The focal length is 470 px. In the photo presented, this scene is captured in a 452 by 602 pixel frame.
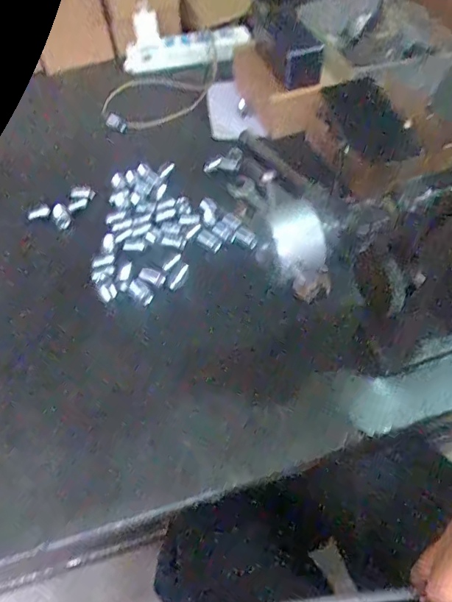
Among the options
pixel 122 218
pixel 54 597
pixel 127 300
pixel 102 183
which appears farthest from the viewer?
pixel 54 597

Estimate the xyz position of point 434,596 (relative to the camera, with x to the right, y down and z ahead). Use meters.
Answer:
(0.111, 0.158, 0.252)

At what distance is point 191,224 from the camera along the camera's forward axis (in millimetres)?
539

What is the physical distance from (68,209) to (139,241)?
0.122m

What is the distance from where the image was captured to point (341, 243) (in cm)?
43.2

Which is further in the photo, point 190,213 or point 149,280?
point 190,213

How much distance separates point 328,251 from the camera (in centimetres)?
44.0

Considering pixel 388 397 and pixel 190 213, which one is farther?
pixel 190 213

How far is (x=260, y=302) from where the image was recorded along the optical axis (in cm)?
46.9

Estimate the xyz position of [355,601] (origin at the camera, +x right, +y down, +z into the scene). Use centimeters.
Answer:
(8.0, 18.5, 29.1)

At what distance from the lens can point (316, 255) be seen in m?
0.447

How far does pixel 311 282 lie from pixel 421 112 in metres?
0.285

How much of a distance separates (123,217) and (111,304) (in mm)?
114

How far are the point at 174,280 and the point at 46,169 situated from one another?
27.4 cm

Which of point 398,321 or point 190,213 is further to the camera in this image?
point 190,213

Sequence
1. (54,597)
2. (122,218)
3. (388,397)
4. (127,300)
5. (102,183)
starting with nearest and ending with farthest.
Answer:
(388,397)
(127,300)
(122,218)
(102,183)
(54,597)

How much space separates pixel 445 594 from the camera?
0.250 metres

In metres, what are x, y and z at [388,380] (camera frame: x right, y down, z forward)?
(0.146, 0.071, 0.425)

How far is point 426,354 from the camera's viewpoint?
0.429 m

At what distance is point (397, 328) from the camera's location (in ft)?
1.411

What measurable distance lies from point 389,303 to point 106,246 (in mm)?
304

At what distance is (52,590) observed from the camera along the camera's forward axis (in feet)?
2.674

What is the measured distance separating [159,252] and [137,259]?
25 millimetres
